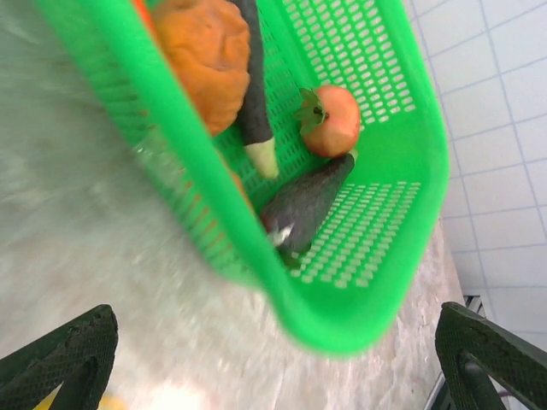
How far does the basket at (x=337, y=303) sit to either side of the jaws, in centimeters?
right: 3.4
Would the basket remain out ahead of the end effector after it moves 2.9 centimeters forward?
Yes.
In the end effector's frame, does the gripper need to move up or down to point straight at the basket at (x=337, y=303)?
down
